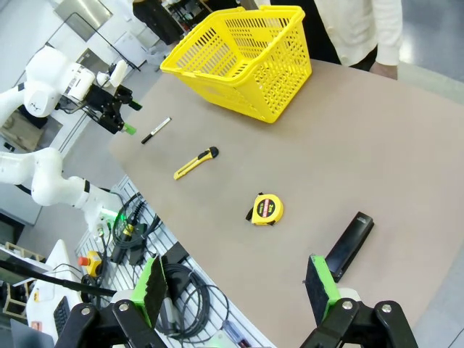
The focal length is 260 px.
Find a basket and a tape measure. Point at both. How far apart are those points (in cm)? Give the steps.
Basket: pixel (245, 72), depth ≈ 45.3 cm
Tape measure: pixel (266, 212), depth ≈ 49.7 cm
Offset across the image ≈ 25.9 cm
Depth offset = 49.7 − 45.3 = 4.4 cm
Straight-line distance = √(offset across the image² + depth offset²) = √(25.9² + 4.4²) = 26.3 cm
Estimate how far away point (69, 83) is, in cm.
50.0
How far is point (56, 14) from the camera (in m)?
2.833
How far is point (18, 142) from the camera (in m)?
3.014
